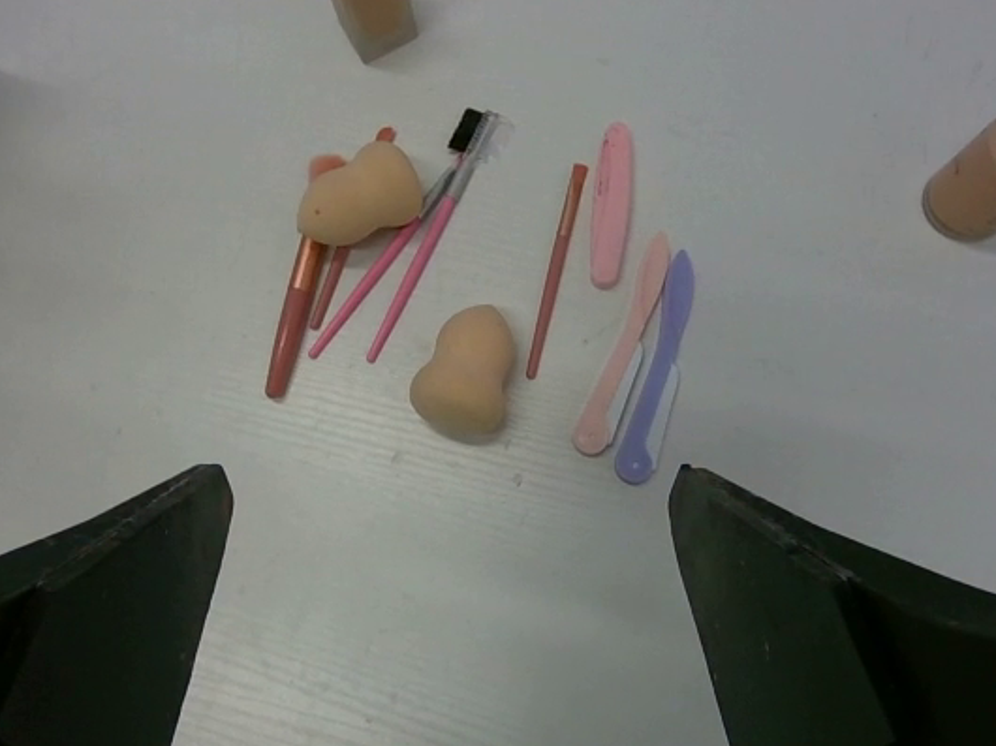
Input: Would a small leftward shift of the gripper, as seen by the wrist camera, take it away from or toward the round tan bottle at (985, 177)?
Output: away from
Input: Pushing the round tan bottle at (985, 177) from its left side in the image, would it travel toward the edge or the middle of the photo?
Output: the edge
